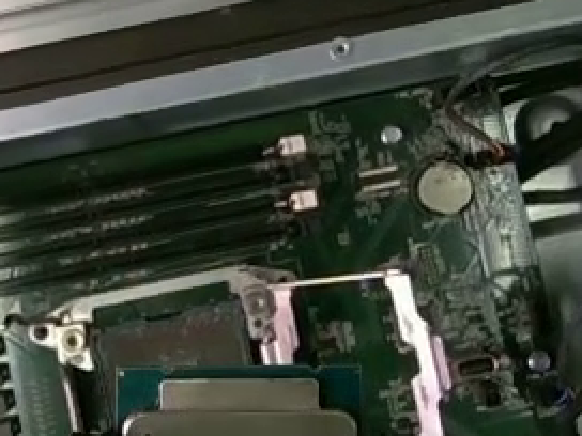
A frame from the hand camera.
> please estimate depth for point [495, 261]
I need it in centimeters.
around 33.6 centimeters
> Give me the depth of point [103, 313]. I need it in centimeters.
around 32.0 centimeters
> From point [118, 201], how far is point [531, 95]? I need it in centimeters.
around 17.2 centimeters
